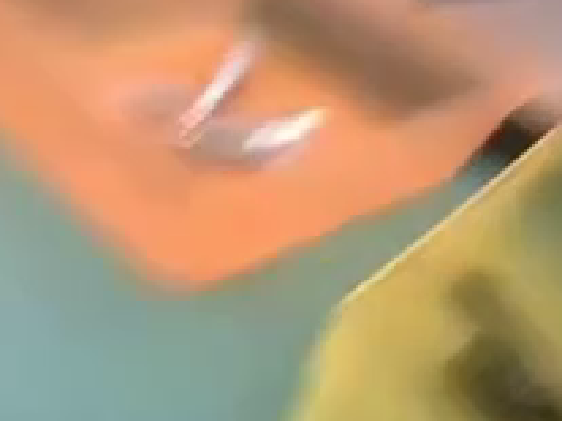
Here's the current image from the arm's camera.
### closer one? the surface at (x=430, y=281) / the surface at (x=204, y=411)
the surface at (x=204, y=411)

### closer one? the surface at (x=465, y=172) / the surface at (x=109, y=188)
the surface at (x=109, y=188)

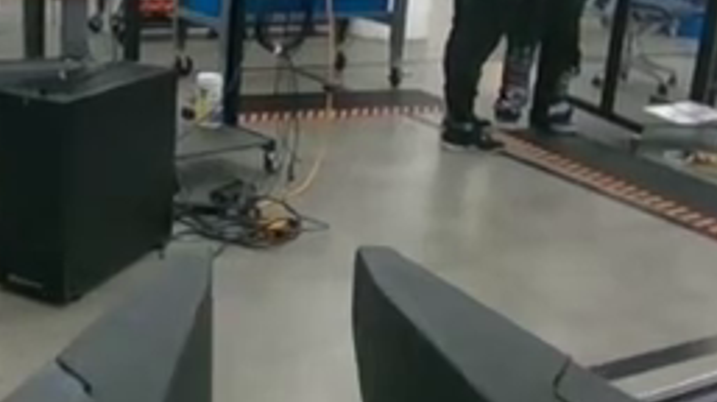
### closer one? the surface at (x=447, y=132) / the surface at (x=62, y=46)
the surface at (x=62, y=46)

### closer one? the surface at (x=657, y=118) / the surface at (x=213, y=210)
the surface at (x=213, y=210)

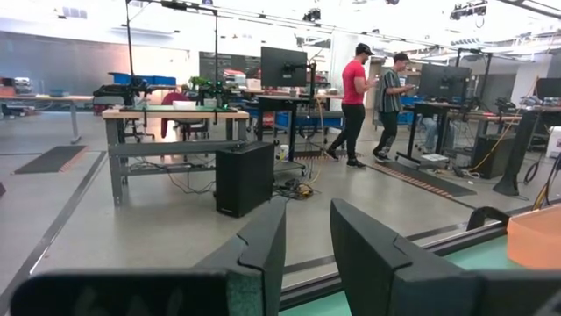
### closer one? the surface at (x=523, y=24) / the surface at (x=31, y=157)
the surface at (x=31, y=157)

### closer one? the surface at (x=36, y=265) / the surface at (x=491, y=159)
the surface at (x=36, y=265)

